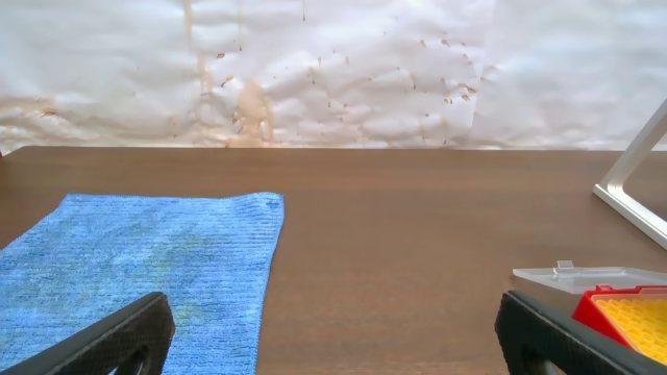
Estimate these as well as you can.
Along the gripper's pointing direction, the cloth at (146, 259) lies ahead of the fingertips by 0.200 m.
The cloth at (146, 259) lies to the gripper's left.
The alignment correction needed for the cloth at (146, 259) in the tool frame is 0.203 m to the left and 0.151 m down.
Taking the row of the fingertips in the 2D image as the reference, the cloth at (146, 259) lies above it.
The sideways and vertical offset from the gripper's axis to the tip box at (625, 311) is 0.215 m to the right and 0.119 m down.
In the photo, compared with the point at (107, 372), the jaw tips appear higher.
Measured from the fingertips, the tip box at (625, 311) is 0.276 m away.
